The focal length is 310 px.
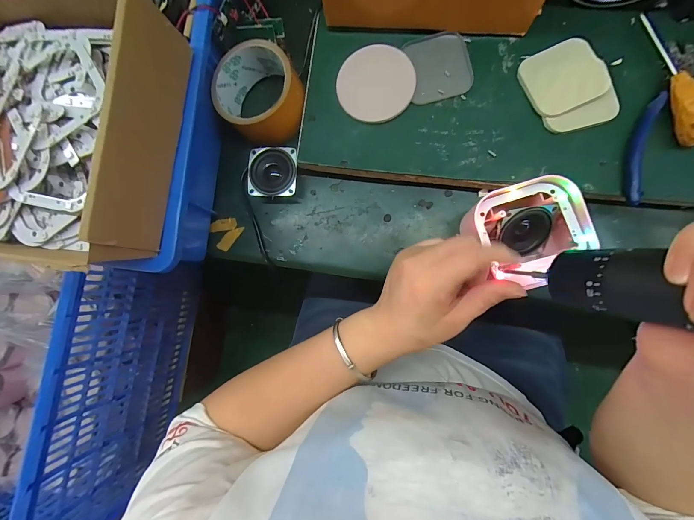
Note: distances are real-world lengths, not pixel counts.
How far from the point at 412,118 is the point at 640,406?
283 mm

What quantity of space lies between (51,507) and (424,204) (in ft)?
2.641

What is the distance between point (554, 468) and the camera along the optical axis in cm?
20.7

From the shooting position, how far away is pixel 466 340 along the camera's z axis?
0.510 m

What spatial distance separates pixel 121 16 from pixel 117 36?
1.6 cm

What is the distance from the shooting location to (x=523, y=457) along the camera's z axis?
0.214 m

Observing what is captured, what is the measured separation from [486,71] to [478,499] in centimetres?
36.0

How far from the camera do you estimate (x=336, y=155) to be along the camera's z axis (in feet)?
1.037

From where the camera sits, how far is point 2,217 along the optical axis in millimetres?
255

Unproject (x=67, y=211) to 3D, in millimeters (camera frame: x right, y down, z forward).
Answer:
(-213, -37, 236)

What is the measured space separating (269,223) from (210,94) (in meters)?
0.142

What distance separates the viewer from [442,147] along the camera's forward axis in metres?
0.308

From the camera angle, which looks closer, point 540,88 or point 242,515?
point 242,515

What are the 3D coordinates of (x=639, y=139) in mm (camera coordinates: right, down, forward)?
(264, -109, 279)

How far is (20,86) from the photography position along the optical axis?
0.257m

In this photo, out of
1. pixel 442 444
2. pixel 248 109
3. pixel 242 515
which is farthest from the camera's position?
pixel 248 109

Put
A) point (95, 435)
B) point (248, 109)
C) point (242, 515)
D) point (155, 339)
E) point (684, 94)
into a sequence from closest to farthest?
1. point (242, 515)
2. point (684, 94)
3. point (248, 109)
4. point (95, 435)
5. point (155, 339)

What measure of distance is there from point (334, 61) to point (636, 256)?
1.004 ft

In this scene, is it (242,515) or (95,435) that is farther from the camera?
(95,435)

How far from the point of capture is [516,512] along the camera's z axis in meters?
0.189

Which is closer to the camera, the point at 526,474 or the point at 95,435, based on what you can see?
the point at 526,474

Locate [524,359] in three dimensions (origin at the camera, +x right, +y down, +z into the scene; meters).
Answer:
(0.261, 0.146, 0.456)

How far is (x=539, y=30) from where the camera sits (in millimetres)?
304
